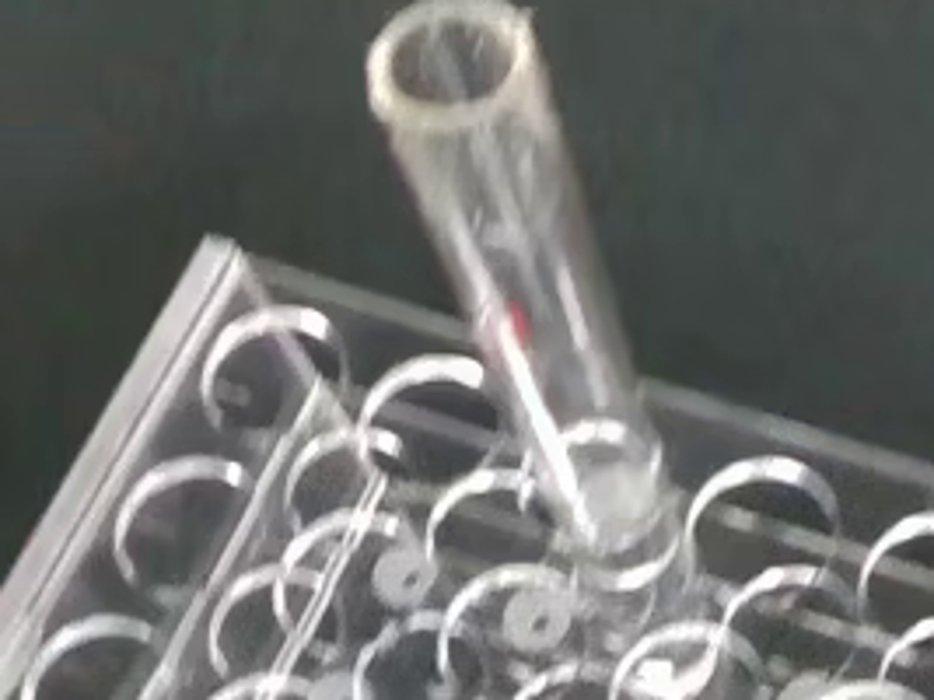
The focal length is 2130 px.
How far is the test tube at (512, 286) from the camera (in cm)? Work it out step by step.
Actual size ≈ 1.6 cm
Edge pixels: (462, 302), (599, 260)
Apparent size = sqrt((599 - 462)^2 + (302 - 260)^2) = 143 px
Distance = focal length * actual size / apparent size = 2130 * 1.6 / 143 = 23.8 cm
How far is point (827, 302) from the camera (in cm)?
36.5
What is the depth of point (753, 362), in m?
0.36
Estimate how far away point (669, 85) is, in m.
0.39
